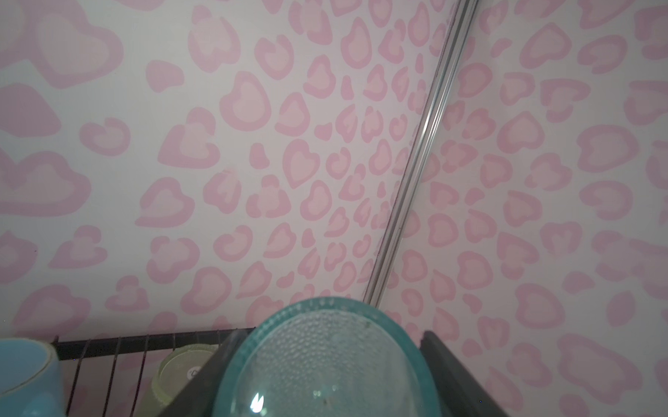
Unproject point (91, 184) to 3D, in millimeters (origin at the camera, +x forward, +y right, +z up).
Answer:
(261, -260, 24)

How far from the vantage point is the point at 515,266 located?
0.467 m

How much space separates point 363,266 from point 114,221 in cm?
47.6

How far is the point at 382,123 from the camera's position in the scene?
51.4cm

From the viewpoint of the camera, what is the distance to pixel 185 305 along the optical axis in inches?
14.20

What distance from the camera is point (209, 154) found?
328 mm

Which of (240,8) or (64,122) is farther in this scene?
(240,8)

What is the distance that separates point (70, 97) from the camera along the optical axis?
235 millimetres

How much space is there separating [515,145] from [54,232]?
693mm

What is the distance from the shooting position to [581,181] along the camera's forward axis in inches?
16.39

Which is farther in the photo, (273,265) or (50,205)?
(273,265)

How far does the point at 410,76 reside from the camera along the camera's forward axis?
0.526 metres

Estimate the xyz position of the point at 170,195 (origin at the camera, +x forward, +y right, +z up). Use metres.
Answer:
(0.312, -0.207, 0.015)

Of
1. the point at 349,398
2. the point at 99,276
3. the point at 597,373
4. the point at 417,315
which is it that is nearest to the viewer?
the point at 349,398

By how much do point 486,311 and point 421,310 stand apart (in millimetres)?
135

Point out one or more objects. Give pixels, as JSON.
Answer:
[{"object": "frosted blue-grey cup", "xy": [331, 366]}]

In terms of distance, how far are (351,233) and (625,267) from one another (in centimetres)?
43.2

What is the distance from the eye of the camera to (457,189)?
549 millimetres
